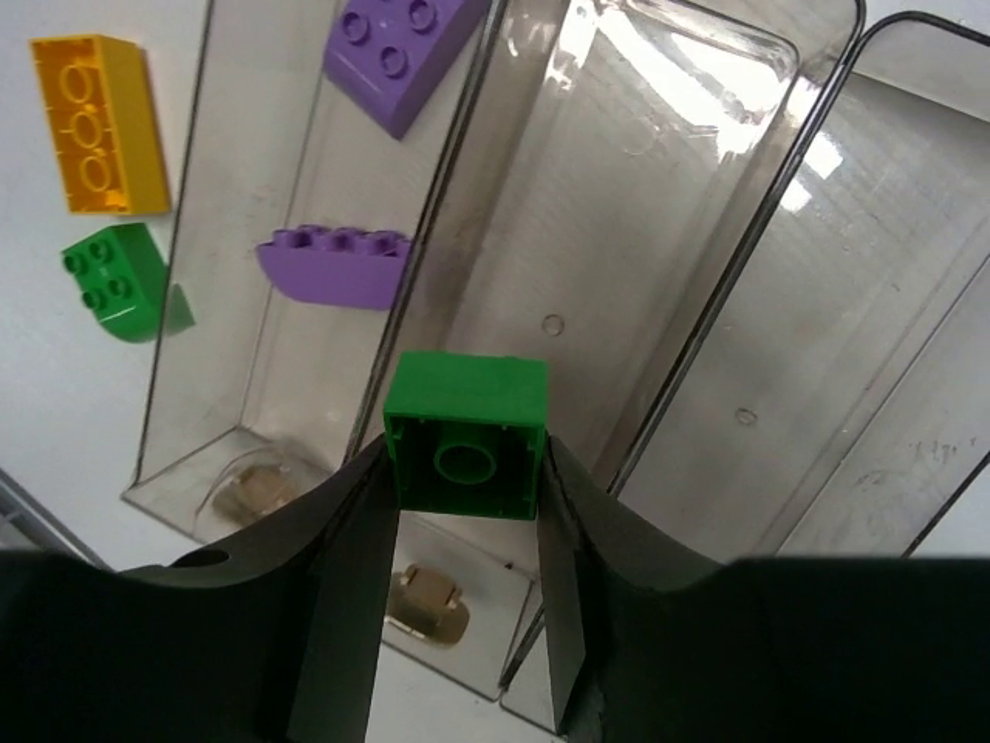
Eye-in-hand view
Pushing the green brick at (466, 417) to the orange-yellow brick at (95, 76) moves it, in depth from the camera, farther
The depth of the green brick at (466, 417) relative to the purple brick at (345, 267), from the camera's perspective: closer.
The orange-yellow brick at (95, 76), compared to the green brick at (466, 417), appears on the left side in the image.
